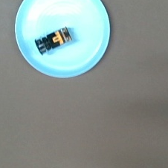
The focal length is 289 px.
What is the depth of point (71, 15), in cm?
56.3
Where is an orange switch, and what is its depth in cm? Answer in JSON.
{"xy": [55, 40], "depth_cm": 54.2}
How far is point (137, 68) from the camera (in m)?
0.583
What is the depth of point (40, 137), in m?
0.618
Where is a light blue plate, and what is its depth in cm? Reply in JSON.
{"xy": [78, 9], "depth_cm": 55.9}
